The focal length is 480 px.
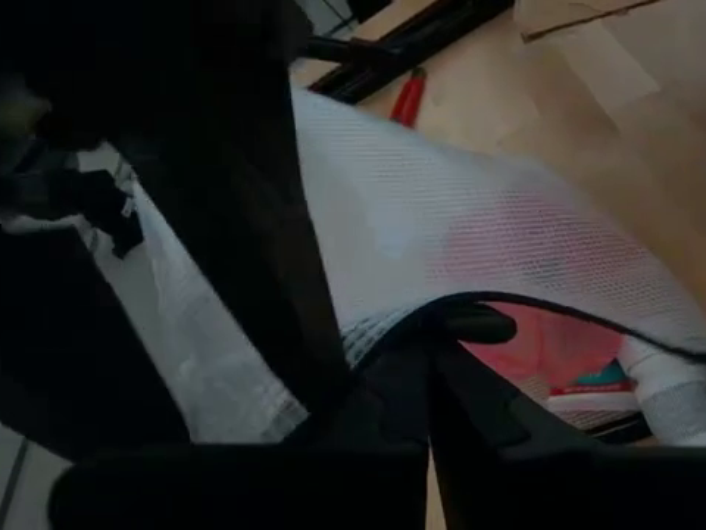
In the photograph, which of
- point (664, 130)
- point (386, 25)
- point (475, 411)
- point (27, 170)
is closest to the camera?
point (475, 411)

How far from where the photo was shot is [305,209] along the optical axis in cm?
8.5

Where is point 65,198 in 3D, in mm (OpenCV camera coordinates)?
(-391, -91, 669)

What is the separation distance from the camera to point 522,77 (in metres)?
0.47

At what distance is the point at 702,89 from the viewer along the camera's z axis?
0.35m

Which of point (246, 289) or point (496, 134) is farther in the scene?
point (496, 134)

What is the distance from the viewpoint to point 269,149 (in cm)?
7.9

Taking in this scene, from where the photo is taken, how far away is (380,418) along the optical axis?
0.07 m

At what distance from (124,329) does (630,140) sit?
38.8 centimetres

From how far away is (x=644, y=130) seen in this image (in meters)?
0.36

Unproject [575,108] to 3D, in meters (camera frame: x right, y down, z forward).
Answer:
(0.197, -0.138, 0.409)

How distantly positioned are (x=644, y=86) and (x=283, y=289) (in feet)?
1.38

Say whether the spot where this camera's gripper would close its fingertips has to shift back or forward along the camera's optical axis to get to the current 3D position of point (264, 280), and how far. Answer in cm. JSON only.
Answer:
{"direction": "back", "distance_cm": 2.6}

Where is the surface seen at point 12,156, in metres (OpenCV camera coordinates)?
(-0.068, -0.022, 0.099)

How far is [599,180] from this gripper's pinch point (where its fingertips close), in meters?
0.32

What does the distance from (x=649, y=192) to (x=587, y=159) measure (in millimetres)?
60

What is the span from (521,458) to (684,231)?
32.3 cm

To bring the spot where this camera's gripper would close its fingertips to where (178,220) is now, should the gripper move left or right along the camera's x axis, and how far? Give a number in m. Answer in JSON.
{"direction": "left", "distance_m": 0.045}

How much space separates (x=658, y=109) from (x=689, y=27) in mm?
93

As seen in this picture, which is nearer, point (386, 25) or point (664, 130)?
point (664, 130)

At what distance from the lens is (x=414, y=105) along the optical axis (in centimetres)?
53.8

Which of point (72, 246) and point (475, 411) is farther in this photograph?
point (72, 246)

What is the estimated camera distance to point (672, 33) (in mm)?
392

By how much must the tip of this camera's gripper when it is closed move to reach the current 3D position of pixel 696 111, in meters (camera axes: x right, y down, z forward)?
(0.242, -0.135, 0.234)

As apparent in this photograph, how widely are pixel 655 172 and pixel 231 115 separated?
35.9 cm

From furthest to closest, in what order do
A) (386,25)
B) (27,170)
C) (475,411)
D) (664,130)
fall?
(386,25)
(664,130)
(27,170)
(475,411)

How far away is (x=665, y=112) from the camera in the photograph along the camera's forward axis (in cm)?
35.6
